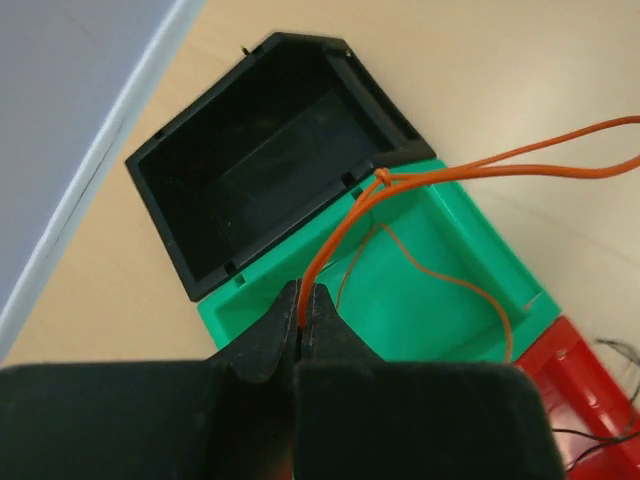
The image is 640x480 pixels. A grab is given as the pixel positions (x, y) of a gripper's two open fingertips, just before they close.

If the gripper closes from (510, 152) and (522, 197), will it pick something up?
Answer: Yes

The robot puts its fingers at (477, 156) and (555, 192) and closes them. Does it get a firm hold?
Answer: No

